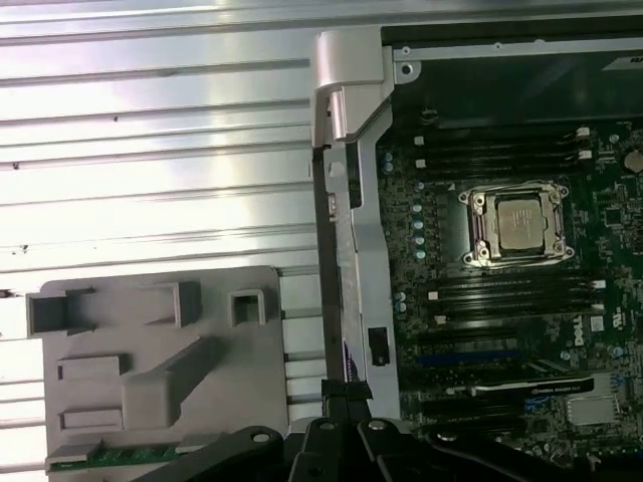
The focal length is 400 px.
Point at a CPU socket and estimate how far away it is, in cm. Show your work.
Pixel: (516, 218)
Edges: (471, 229), (562, 221)
Size in pixels = √((562 − 471)² + (229 − 221)²) = 91 px
Real size ≈ 8.4 cm
Depth = focal length × real size / size in pixels = 400 × 8.4 / 91 = 36.9 cm
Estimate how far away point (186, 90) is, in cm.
37.5
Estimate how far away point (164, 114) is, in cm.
37.4
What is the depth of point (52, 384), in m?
0.354
